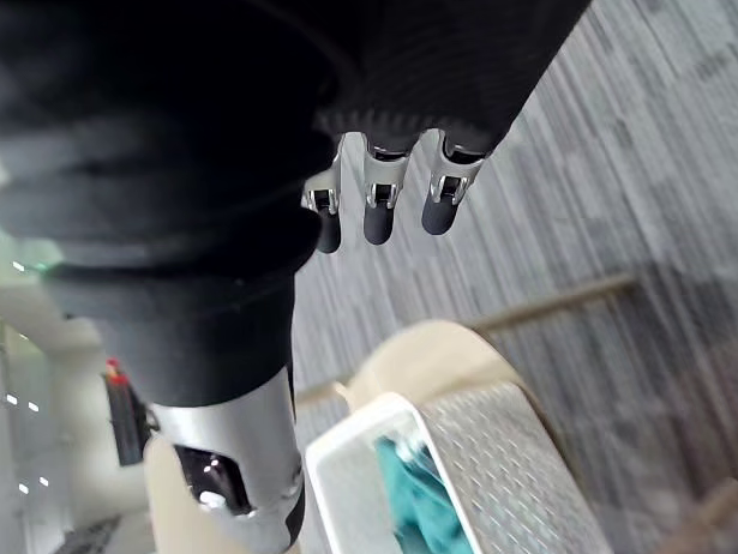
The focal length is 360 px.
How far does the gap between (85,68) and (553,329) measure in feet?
2.661

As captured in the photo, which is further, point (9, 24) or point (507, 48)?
point (507, 48)

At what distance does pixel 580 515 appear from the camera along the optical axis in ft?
0.954

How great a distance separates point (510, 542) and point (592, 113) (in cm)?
65.5

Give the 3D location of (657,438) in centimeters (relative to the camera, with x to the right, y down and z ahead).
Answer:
(47.8, 26.9, 59.5)

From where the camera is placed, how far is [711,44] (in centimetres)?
48.5

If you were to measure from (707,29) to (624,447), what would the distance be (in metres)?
0.656

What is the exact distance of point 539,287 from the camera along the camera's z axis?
0.747 meters

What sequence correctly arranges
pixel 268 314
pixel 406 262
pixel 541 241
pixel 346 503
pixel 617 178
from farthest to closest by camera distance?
1. pixel 406 262
2. pixel 541 241
3. pixel 617 178
4. pixel 346 503
5. pixel 268 314

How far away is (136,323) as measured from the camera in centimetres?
4.8

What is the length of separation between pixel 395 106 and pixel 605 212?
2.227 ft

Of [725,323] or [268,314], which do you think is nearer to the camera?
[268,314]

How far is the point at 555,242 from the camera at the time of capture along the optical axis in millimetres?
707

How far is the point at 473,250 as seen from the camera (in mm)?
886

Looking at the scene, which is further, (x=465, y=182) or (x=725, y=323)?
(x=725, y=323)

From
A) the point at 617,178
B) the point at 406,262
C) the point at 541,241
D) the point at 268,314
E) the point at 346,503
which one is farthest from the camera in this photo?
the point at 406,262

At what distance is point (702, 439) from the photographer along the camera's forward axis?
54.1cm

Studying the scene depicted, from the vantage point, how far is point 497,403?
1.053ft

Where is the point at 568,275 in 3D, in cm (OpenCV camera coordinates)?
(37.7, -0.3, 69.3)

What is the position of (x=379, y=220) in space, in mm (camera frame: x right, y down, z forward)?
(5, -29, 188)

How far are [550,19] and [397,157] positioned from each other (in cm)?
8.3

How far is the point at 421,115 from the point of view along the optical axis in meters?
0.081

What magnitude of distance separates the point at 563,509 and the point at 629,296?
0.453 metres
